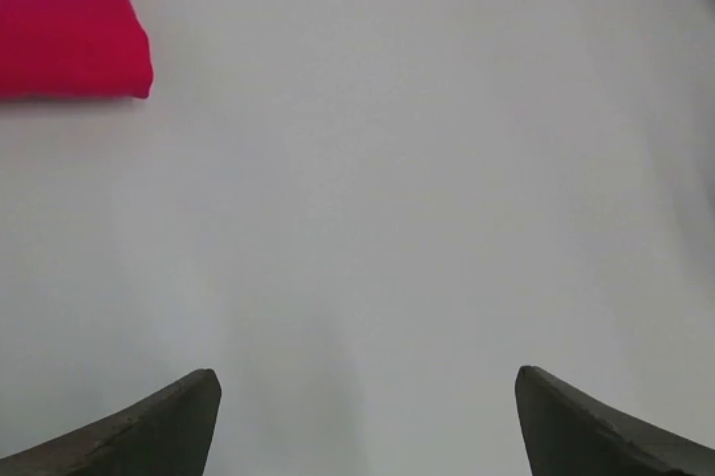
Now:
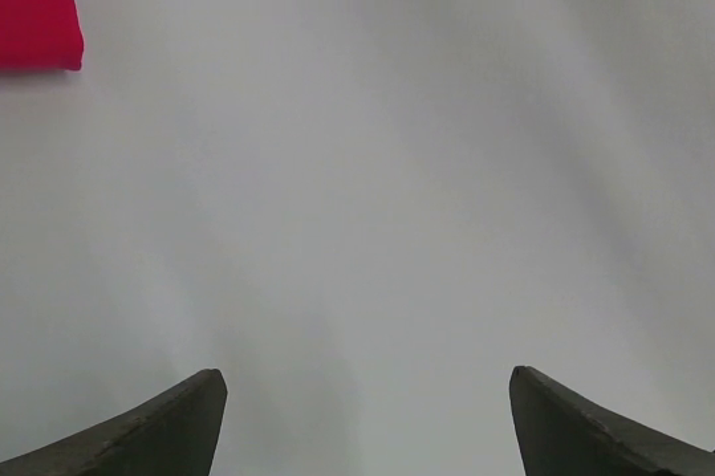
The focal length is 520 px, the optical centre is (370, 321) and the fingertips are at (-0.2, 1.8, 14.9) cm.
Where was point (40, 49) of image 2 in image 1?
[114, 80]
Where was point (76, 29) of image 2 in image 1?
[147, 61]
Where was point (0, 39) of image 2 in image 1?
[82, 70]
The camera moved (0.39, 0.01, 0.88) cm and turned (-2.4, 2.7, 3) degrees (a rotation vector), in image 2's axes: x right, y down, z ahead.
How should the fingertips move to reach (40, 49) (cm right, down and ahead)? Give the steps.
Match in image 1: (114, 80)
Lens distortion: small
Corrected for the turn = (114, 80) rotated by (2.4, -2.7, -3) degrees = (64, 61)
Parallax in x = 64 - 40 = 24 px
Pixels from centre = 64 - 370 = -306 px
Depth = (focal length * move right - pixels from centre * move ahead) / parallax = (520 * 0.39 - (-306) * 0.88) / 24 = (202.8 - (-269.28)) / 24 = 472.08 / 24 = 19.7 cm
Right of the camera ≈ -12.7 cm
Down from the camera ≈ -10.4 cm
From the fingertips = (right, down, depth) - fingertips = (-12.7, -10.4, 19.7) - (-0.2, 1.8, 14.9) = (-12.5, -12.2, 4.8) cm
Would the fingertips close on that exact spot? no
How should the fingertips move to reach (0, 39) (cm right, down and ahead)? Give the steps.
Match in image 1: (82, 70)
Lens distortion: small
Corrected for the turn = (82, 70) rotated by (2.4, -2.7, -3) degrees = (28, 52)
Parallax in x = 28 - 0 = 28 px
Pixels from centre = 28 - 370 = -342 px
Depth = (focal length * move right - pixels from centre * move ahead) / parallax = (520 * 0.39 - (-342) * 0.88) / 28 = (202.8 - (-300.96)) / 28 = 503.76 / 28 = 18.0 cm
Right of the camera ≈ -13.0 cm
Down from the camera ≈ -9.9 cm
From the fingertips = (right, down, depth) - fingertips = (-13.0, -9.9, 18.0) - (-0.2, 1.8, 14.9) = (-12.8, -11.7, 3.1) cm
Would the fingertips close on that exact spot? no
